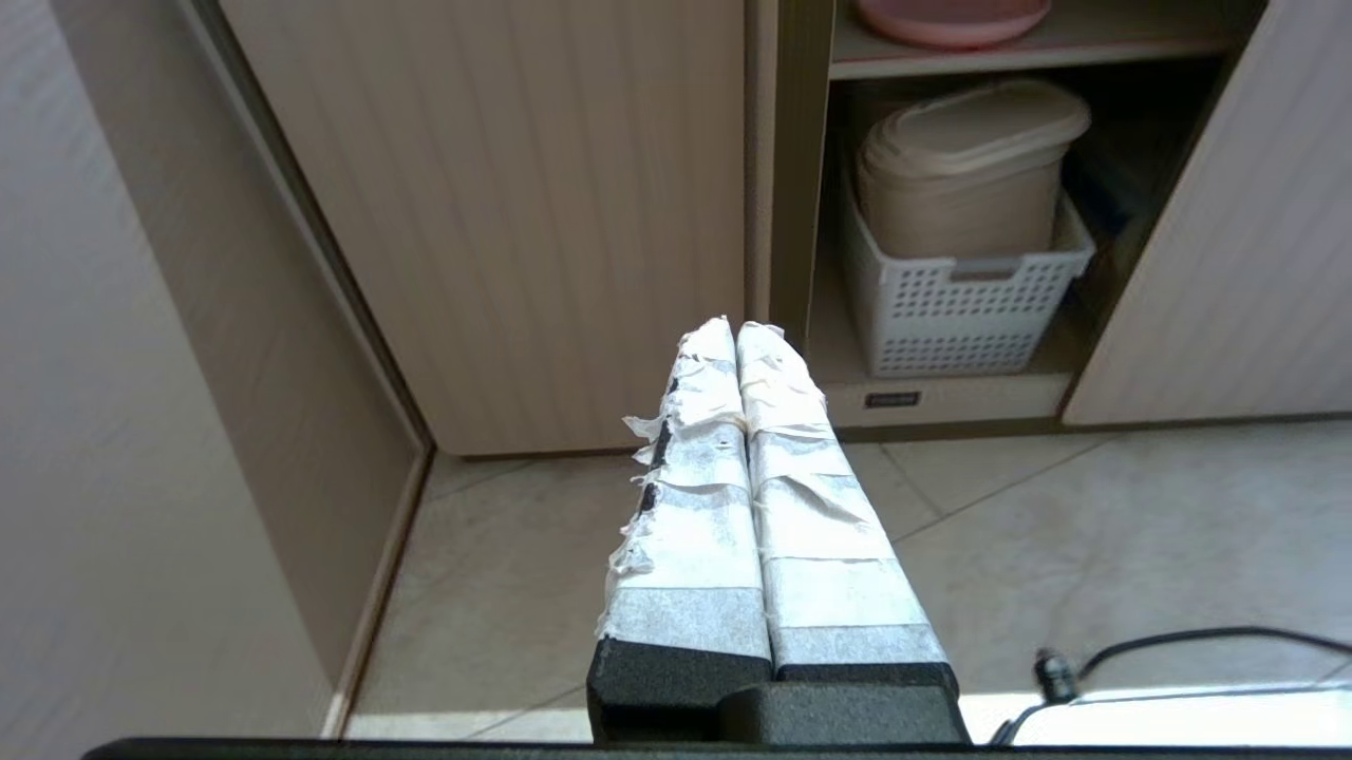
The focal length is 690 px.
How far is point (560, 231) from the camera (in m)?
0.68
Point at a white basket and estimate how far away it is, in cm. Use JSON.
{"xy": [951, 315], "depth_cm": 85.9}
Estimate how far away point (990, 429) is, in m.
0.95
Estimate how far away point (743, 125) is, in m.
0.60
